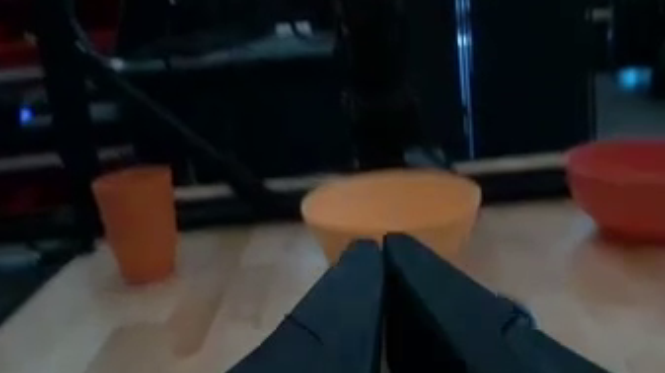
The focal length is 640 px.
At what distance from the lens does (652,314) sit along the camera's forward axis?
1.476 ft

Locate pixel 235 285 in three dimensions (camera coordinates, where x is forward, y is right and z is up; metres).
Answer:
(0.581, -0.087, -0.088)

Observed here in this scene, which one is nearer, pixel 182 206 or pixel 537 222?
pixel 537 222

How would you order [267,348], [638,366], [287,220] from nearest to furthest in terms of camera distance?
[267,348]
[638,366]
[287,220]

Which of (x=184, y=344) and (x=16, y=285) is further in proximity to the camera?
(x=16, y=285)

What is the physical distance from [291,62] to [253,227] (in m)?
0.554

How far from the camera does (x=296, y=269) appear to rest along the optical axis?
595mm

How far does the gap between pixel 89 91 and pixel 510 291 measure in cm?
49.8

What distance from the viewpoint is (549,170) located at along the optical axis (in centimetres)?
71.8

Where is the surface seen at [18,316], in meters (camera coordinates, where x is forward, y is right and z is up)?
(0.581, -0.285, -0.118)

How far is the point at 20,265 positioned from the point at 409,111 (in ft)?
1.501

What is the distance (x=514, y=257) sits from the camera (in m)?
0.559

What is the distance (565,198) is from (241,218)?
34.9 cm

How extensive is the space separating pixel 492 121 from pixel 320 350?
2750mm

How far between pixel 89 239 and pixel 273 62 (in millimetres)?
562

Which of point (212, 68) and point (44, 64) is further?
point (212, 68)

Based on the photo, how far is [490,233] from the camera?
1.999ft

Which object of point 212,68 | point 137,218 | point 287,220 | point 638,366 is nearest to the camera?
point 638,366

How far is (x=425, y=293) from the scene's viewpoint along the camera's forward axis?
3.28 inches

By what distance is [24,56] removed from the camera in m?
2.163

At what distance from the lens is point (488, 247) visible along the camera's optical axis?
583 mm

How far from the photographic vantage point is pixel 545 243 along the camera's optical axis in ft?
1.886

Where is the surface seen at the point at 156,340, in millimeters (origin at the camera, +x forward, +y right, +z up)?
(510, -139, -121)
